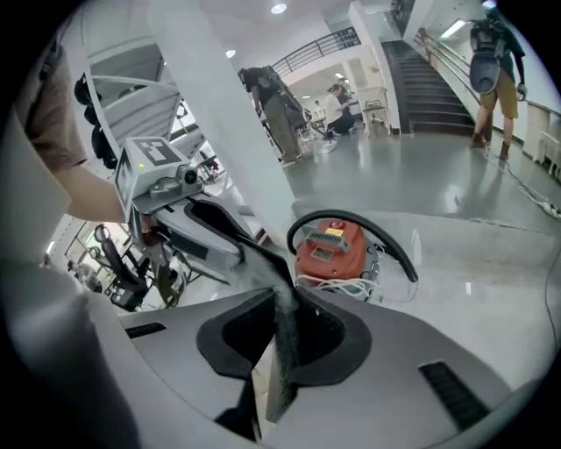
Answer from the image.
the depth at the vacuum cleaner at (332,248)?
38.3 centimeters.
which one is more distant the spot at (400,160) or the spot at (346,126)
The spot at (346,126).
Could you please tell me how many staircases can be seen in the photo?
One staircase
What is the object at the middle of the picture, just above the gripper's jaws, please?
A red vacuum cleaner
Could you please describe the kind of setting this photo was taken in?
A large indoor room with white walls
